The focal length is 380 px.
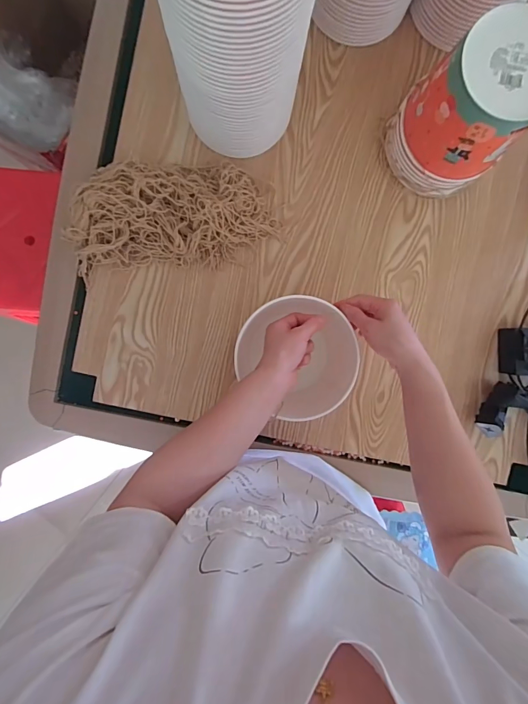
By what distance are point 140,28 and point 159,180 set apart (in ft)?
0.831

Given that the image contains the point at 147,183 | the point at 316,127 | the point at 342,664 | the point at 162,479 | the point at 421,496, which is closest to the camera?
the point at 342,664

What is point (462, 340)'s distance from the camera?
650 mm

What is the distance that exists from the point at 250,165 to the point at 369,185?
196 mm

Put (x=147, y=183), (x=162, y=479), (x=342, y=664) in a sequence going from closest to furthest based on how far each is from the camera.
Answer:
(x=342, y=664) → (x=162, y=479) → (x=147, y=183)

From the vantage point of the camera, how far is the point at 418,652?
0.248 meters

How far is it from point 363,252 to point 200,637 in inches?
22.12

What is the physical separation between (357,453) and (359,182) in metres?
0.451

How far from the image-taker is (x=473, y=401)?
65.3cm

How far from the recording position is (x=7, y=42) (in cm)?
81.2

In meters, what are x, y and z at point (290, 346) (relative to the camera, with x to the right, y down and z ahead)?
(0.032, -0.007, 0.457)

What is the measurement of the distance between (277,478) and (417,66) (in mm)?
677

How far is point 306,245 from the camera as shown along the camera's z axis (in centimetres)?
62.8

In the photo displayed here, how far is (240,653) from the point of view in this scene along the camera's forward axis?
0.731 ft

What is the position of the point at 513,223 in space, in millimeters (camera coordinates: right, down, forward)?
(415, -213, 635)

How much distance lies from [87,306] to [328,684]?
22.65 inches

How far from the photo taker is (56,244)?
61.0 centimetres

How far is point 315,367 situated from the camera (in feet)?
2.072

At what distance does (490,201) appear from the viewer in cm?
63.4

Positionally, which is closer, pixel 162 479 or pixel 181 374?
pixel 162 479

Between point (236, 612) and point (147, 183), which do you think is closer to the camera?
point (236, 612)

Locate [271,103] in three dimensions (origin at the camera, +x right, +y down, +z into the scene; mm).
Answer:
(9, -306, 470)

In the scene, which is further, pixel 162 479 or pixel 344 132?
pixel 344 132
